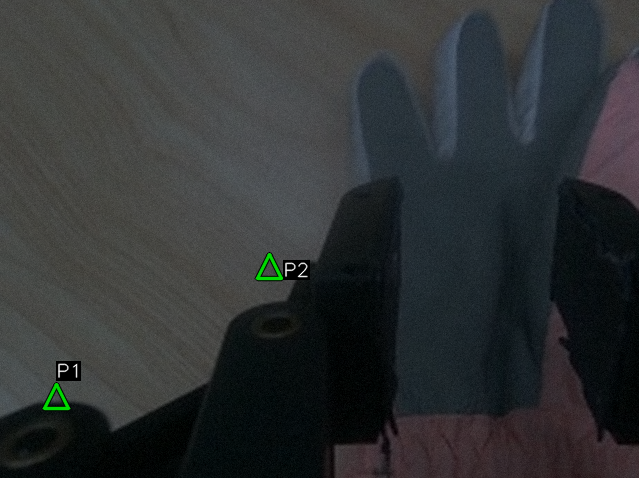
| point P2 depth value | 0.20 m. |
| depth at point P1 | 0.18 m. |
